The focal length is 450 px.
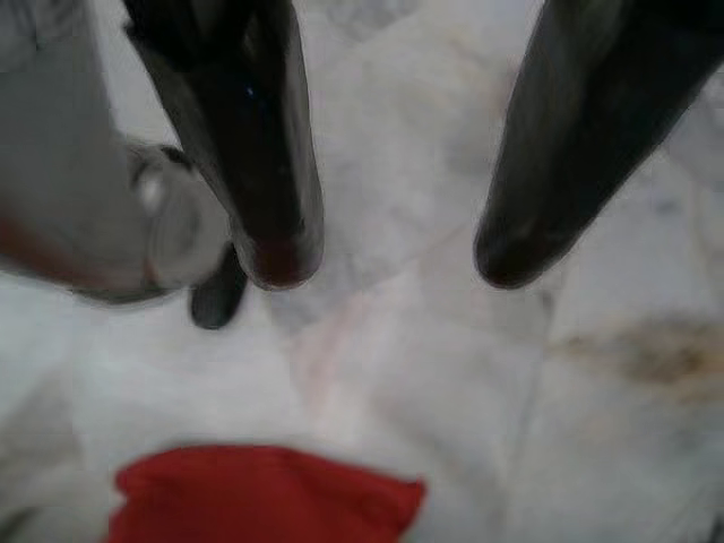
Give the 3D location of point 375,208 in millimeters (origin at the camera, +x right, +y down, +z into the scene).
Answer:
(15, -95, 624)

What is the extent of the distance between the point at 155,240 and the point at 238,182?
19.3cm

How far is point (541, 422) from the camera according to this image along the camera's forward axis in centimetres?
61.5

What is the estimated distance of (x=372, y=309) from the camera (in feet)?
2.005

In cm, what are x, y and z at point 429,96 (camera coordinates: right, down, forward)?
(9.4, -25.9, 63.9)

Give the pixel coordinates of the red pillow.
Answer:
(260,498)

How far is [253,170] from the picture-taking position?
6.1 cm

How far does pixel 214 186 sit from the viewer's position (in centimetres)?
6.4

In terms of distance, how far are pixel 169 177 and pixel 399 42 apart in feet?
1.731

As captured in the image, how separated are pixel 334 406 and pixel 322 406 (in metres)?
0.015

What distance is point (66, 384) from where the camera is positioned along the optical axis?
0.587 m

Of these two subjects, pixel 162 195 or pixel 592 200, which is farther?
pixel 162 195

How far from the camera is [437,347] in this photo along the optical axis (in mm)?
611

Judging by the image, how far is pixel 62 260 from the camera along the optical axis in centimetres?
18.7

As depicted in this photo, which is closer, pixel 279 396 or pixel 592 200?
pixel 592 200

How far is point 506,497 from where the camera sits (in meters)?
0.602

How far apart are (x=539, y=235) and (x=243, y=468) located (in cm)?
56.9

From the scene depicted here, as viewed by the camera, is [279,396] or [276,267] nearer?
[276,267]
